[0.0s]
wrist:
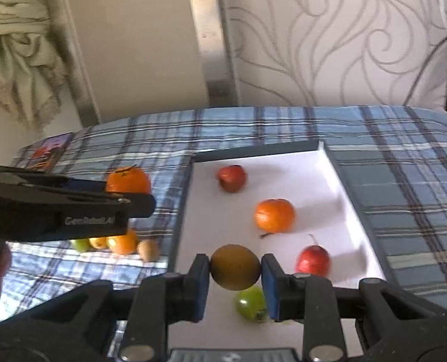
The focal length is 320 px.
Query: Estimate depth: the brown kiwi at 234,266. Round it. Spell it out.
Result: Thirteen centimetres
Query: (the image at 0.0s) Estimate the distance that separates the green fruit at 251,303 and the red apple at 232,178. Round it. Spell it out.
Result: Eighteen centimetres
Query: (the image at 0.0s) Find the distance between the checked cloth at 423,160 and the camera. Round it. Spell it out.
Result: Thirty-nine centimetres
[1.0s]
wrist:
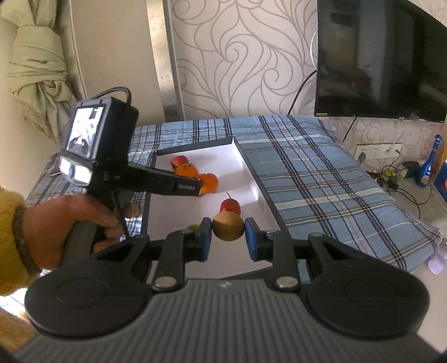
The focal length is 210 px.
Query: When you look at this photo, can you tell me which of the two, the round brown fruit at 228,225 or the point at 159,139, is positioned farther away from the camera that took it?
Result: The point at 159,139
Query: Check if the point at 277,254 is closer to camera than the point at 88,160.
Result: Yes
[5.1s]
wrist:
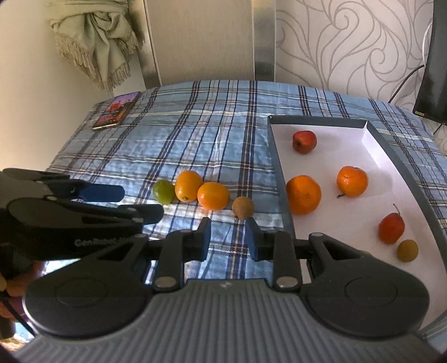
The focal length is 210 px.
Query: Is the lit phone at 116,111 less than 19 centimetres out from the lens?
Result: No
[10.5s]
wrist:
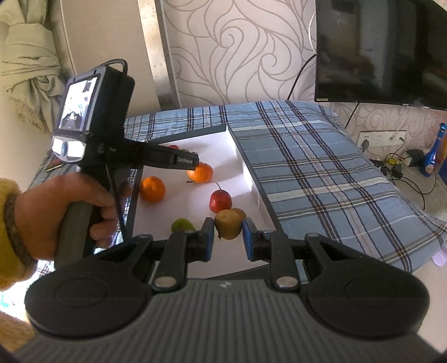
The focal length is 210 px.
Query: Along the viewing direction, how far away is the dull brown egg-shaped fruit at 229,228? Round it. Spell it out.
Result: Thirteen centimetres
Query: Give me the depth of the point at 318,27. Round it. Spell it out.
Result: Forty-five centimetres
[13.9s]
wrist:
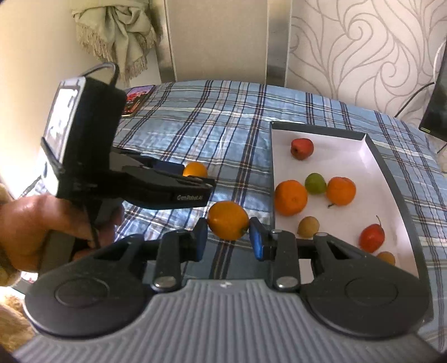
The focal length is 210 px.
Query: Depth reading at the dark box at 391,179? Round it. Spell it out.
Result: Twenty-two centimetres
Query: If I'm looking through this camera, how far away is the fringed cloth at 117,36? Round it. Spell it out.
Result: Forty-two centimetres
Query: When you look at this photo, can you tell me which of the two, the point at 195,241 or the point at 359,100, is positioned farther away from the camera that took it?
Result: The point at 359,100
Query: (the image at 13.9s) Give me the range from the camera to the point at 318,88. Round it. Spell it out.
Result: Fifty-five centimetres
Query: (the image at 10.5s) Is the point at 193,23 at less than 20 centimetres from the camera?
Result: No
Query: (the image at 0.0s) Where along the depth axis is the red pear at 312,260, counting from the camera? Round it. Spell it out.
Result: Twenty-five centimetres
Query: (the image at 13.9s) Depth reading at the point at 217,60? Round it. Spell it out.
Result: Fifty-three centimetres
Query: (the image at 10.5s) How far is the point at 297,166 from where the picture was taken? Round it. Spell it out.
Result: Thirty-five centimetres
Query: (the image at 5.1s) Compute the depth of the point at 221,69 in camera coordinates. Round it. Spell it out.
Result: Fifty-two centimetres
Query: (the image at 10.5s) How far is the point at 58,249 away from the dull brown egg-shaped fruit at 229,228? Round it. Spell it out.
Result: Fourteen centimetres
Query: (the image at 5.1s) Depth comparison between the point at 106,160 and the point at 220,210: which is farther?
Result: The point at 106,160
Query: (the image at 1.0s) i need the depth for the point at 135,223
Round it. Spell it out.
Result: Thirty-one centimetres
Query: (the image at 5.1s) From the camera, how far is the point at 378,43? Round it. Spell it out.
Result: Thirty-nine centimetres
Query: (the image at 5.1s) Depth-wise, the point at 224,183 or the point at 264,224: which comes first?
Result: The point at 264,224
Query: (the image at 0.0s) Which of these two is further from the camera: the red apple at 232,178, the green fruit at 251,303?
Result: The red apple
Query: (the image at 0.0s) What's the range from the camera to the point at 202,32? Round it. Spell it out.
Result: Fifty-eight centimetres
